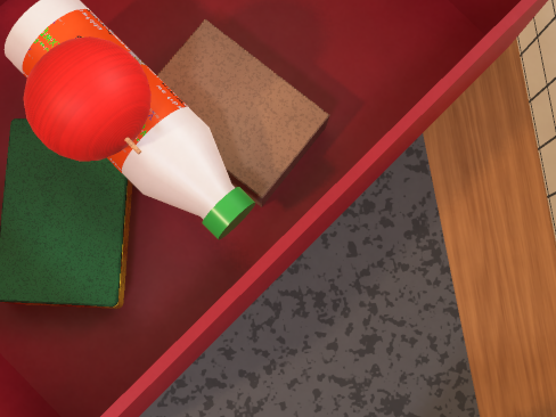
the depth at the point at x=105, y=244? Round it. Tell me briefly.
Roughly 20 inches from the viewpoint.
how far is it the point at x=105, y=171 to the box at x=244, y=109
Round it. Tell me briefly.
Estimated: 4 inches.
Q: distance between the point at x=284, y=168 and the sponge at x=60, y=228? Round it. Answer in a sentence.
I get 5 inches.
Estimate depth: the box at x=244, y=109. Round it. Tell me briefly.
21 inches, roughly.
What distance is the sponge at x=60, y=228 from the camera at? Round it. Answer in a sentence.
The sponge at x=60, y=228 sits about 20 inches away.
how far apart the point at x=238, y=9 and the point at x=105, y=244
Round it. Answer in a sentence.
It's about 7 inches.
